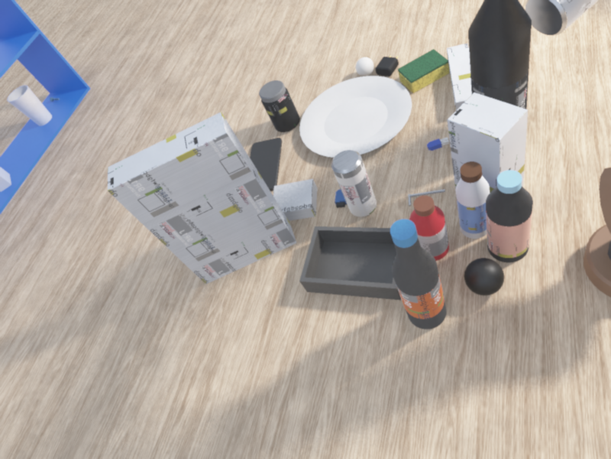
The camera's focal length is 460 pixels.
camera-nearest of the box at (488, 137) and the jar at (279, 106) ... The box.
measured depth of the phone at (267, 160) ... 1032 mm.
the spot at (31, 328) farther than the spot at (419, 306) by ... 350 mm.
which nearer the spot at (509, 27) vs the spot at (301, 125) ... The spot at (509, 27).
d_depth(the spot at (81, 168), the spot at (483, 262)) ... 613 mm.
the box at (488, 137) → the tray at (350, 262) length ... 307 mm.
